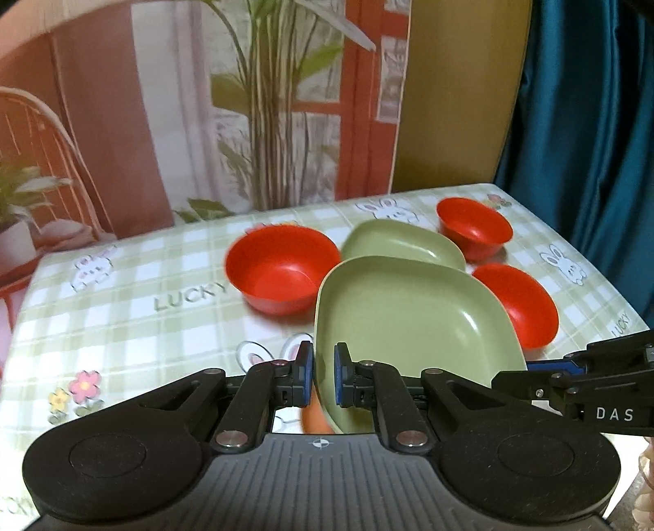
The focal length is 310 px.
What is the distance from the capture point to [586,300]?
343 millimetres

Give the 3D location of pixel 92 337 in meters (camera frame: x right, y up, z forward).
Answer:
(-0.256, -0.070, 0.264)

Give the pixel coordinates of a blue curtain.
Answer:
(592, 122)

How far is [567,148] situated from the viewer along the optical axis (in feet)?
1.459

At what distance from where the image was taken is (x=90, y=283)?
321 mm

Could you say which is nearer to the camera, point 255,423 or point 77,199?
point 255,423

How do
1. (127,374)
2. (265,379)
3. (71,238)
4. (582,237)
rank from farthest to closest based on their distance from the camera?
1. (582,237)
2. (71,238)
3. (127,374)
4. (265,379)

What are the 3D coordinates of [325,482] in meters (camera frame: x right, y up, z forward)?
(0.000, -0.038, 0.047)

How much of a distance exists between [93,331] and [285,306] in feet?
0.745

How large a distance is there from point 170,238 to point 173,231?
0.059ft

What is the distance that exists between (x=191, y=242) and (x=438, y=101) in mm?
461

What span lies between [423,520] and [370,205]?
0.471 metres

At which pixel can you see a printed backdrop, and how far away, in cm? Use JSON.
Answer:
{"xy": [246, 102], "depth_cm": 35.8}

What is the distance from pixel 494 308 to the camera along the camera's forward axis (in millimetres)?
193

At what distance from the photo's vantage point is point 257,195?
48.4 cm

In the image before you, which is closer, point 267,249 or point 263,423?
point 263,423

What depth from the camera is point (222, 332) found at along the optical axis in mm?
289

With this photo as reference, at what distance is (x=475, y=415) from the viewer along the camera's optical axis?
6.2 centimetres

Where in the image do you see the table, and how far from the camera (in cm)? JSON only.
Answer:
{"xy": [123, 310], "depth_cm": 29.6}

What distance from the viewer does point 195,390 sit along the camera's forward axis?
3.04 inches
